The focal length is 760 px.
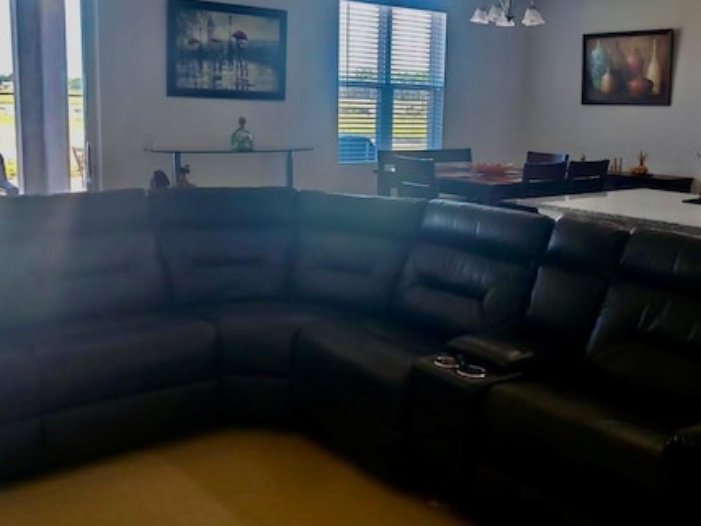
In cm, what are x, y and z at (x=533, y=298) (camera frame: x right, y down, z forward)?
(70, 13, 288)

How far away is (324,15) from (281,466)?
4389 mm

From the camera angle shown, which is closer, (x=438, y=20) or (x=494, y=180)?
(x=494, y=180)

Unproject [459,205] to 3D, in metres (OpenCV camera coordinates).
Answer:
(0.48, -0.26, 3.30)

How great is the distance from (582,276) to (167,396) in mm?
1683

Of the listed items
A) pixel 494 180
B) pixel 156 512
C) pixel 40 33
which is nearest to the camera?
pixel 156 512

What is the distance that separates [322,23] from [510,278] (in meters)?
4.02

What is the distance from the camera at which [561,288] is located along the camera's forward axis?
279cm

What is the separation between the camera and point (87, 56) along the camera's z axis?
5336 millimetres

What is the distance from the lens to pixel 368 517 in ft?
8.57

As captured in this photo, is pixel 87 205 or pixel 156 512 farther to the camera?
pixel 87 205

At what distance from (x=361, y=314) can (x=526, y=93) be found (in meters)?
5.03

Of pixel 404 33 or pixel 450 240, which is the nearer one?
pixel 450 240

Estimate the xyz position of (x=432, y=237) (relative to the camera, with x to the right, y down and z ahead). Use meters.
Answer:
(0.36, -0.11, 3.35)

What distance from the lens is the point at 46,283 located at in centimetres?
320

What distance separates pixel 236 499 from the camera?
274cm

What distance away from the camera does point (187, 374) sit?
3.14 m

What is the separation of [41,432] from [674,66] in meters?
5.80

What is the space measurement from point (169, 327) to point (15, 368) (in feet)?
1.99

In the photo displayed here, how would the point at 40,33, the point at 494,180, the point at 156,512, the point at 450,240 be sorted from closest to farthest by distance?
the point at 156,512
the point at 450,240
the point at 494,180
the point at 40,33

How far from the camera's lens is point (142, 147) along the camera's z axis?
5607mm

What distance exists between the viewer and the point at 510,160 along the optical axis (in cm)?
776

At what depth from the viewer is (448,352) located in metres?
2.78
